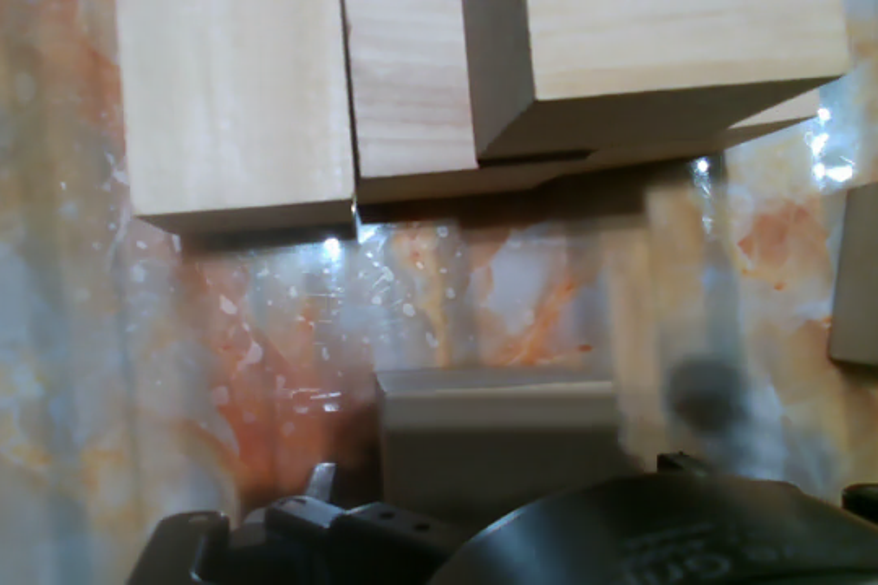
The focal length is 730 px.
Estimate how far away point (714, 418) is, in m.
0.254
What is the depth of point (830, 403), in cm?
25.6
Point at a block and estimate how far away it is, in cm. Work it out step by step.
Location: (233, 64)
Edges: (126, 120), (348, 103)
Size in the image = √((348 − 126)² + (120 − 103)²) = 223 px
Real size ≈ 5.8 cm
Distance = focal length × real size / size in the image = 730 × 5.8 / 223 = 19.0 cm
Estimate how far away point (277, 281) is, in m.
0.249
